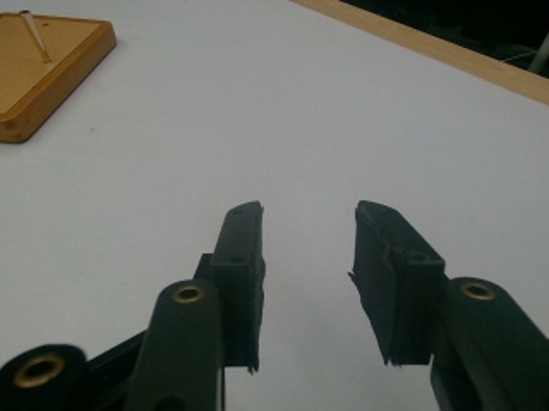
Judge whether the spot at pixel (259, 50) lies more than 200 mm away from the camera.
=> Yep
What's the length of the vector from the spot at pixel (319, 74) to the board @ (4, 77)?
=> 26.5 cm
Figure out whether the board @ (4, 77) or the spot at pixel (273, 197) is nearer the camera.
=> The spot at pixel (273, 197)
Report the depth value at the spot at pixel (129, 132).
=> 28.6 cm
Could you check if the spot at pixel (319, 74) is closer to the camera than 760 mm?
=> Yep
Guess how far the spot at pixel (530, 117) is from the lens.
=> 31.3 cm
